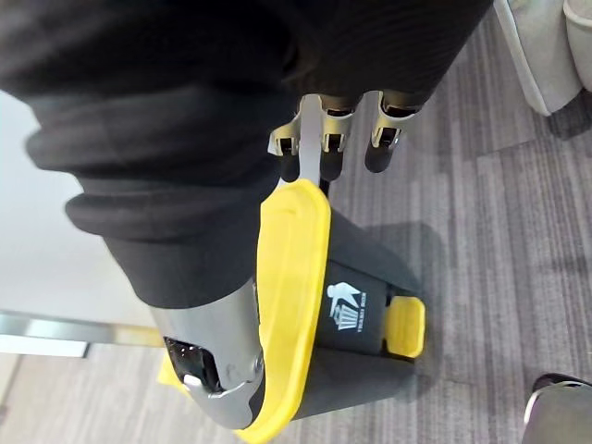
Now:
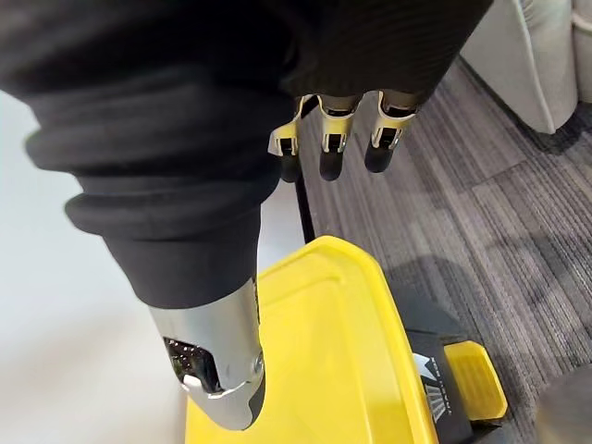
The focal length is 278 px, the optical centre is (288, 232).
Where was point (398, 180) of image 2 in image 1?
[417, 138]
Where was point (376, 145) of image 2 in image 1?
on the gripper
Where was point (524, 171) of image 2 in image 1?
[528, 150]
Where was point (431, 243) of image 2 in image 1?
[423, 203]
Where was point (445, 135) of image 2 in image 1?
[474, 99]
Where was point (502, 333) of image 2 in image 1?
[449, 285]
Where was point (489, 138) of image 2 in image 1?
[512, 110]
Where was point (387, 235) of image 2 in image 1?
[390, 188]
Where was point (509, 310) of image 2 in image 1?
[462, 269]
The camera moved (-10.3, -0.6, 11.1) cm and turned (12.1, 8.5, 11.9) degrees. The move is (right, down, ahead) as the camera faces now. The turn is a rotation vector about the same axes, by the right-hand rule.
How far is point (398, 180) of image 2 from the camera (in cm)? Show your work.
Match in image 1: (417, 138)
Lens distortion: small
Corrected for the turn = (417, 138) rotated by (-12.1, -8.5, -11.9) degrees = (351, 185)
Disparity in x = 351 − 398 = -47 px
Pixels from centre = 351 − 288 = 63 px
Depth = (focal length × move right − pixels from centre × move ahead) ÷ disparity = (278 × (-10.3) − 63 × 11.1) ÷ (-47) = (-2863.4 − 699.3) ÷ (-47) = -3562.7 ÷ (-47) = 75.8 cm
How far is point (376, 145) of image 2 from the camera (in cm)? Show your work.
Match in image 1: it moves with the camera, so can't triangulate
Estimated depth ≈ 17.2 cm
